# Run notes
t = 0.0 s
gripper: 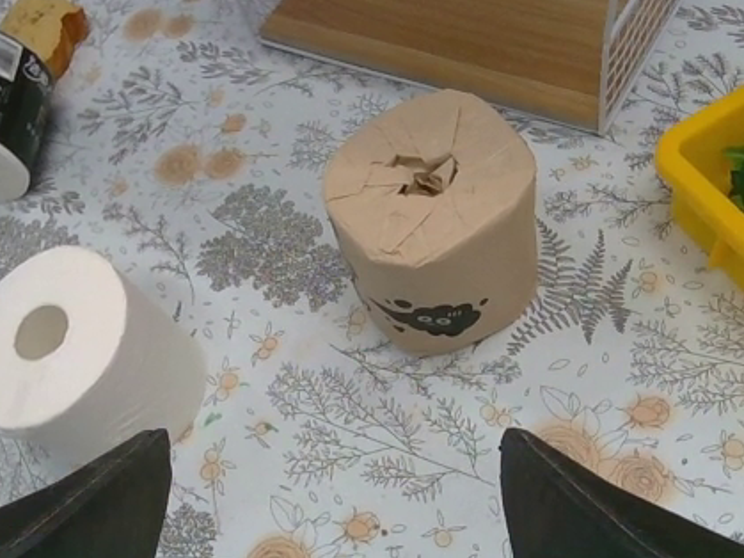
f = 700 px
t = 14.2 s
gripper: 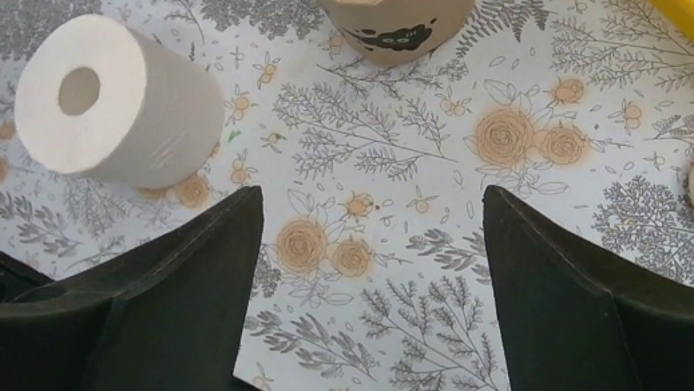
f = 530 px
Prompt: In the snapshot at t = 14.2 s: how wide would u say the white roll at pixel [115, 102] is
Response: 10.0cm

